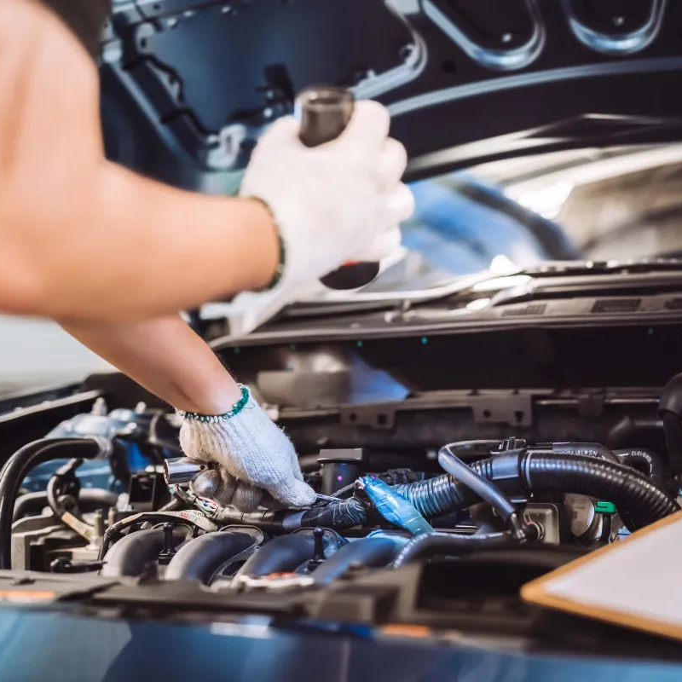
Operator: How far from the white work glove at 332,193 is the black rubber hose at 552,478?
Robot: 460mm.
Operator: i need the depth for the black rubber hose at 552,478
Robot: 1221mm.
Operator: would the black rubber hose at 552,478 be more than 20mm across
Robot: Yes.
